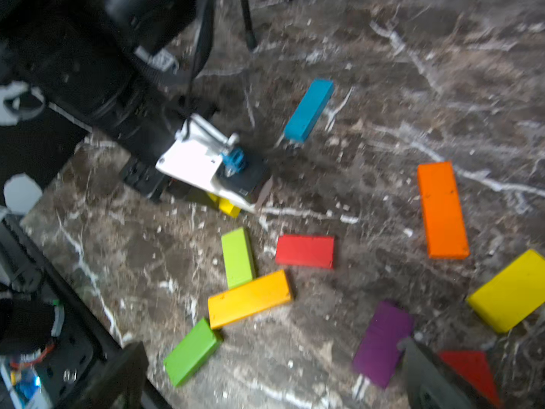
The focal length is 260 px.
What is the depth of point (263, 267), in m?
0.289
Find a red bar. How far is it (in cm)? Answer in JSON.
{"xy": [300, 250], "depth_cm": 26.6}
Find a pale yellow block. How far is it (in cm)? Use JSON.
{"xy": [530, 280], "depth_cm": 19.6}
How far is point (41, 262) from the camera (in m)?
0.420
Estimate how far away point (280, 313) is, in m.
0.263
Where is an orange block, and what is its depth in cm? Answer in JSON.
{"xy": [447, 243], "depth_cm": 22.6}
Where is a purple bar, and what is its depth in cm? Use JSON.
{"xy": [376, 359], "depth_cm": 20.9}
